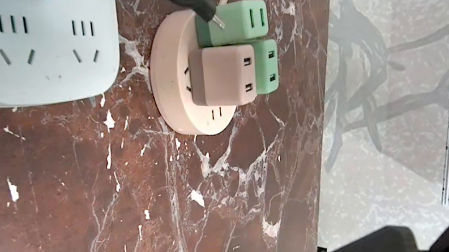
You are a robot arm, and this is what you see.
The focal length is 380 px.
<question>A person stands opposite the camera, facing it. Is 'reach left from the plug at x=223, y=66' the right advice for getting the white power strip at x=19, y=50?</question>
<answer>no</answer>
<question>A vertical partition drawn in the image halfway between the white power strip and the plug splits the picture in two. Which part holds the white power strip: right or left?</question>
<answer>left</answer>
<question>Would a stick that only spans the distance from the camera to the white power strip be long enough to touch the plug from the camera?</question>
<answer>no</answer>
